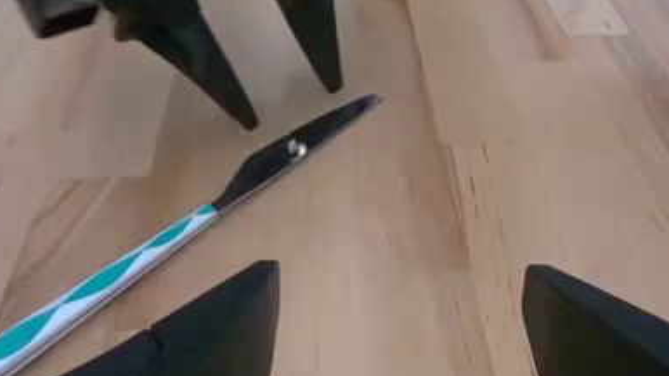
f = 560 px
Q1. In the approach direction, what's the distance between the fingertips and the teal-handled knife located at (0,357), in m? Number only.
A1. 0.070

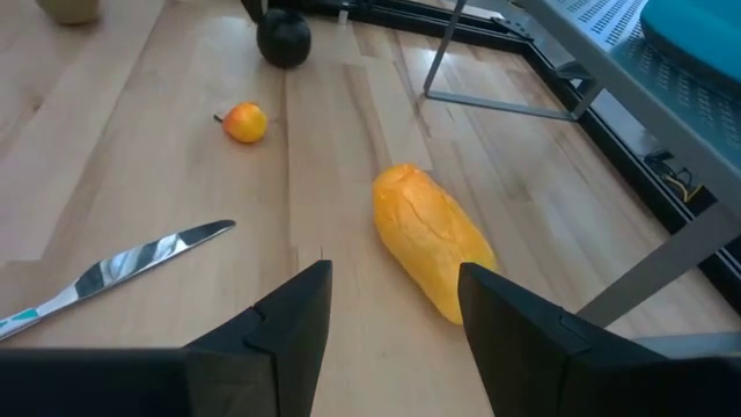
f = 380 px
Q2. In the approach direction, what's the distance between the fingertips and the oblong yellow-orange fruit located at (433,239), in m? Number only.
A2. 0.117

